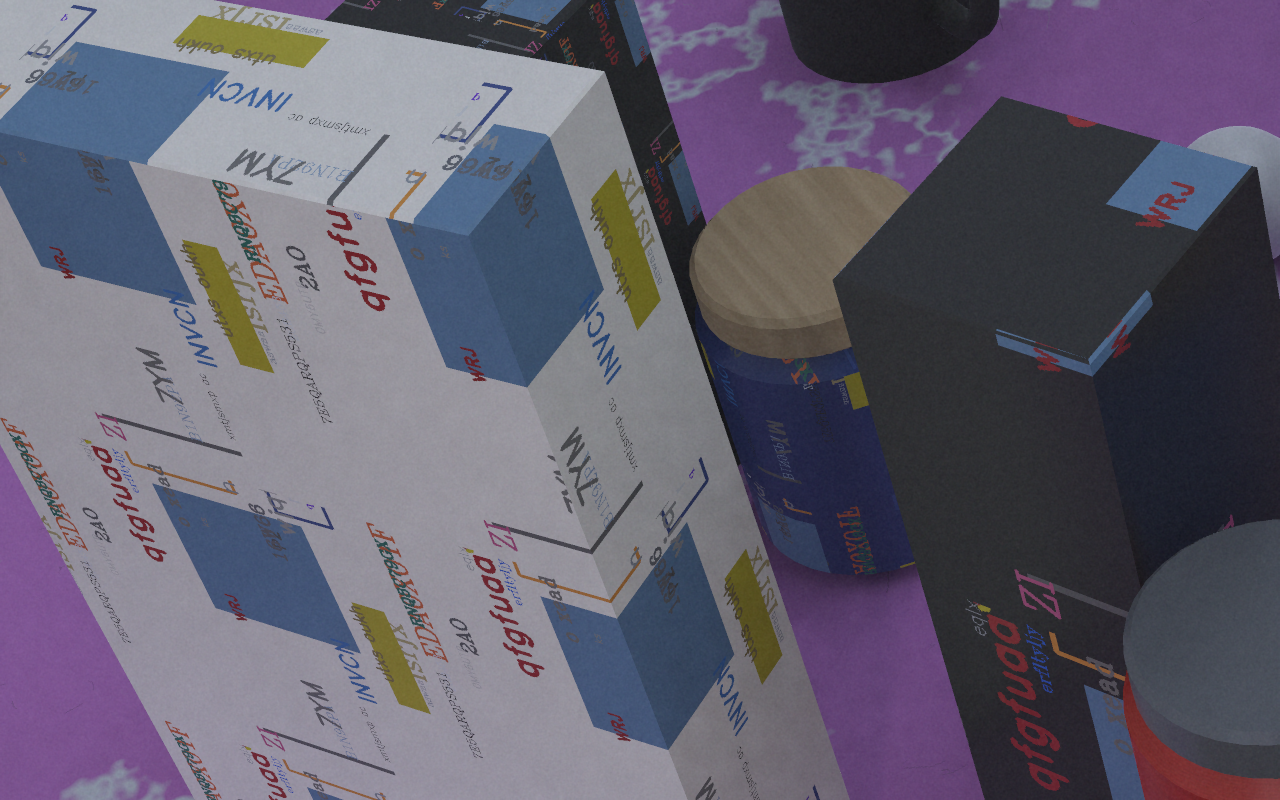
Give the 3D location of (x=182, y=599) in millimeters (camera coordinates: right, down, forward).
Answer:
(-119, 52, 845)

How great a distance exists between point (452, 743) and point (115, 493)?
0.347ft

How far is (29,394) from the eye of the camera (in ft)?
2.655

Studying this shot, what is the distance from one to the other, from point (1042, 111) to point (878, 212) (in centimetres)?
14.5

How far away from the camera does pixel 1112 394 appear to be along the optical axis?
70.1cm

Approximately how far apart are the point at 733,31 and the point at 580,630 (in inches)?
17.43

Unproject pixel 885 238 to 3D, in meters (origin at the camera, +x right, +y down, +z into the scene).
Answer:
(0.055, -0.036, 0.735)

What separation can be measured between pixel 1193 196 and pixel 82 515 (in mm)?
302

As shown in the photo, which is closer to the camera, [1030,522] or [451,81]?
[451,81]

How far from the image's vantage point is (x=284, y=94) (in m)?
0.707

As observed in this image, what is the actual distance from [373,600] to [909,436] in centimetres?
13.7

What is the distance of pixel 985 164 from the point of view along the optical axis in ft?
2.443

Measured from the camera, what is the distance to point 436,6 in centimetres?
88.5

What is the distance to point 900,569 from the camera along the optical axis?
36.95 inches

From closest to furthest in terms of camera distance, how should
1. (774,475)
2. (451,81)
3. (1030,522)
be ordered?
(451,81), (1030,522), (774,475)

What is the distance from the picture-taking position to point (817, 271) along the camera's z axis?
883mm

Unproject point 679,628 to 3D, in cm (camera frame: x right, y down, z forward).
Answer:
(0.9, 5.3, 75.6)

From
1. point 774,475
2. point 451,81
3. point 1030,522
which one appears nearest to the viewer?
point 451,81

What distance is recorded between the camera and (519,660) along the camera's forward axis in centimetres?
77.1

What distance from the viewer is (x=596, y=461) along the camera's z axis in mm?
712

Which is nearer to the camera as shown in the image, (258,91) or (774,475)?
(258,91)

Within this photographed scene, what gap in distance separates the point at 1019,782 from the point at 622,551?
0.524 ft
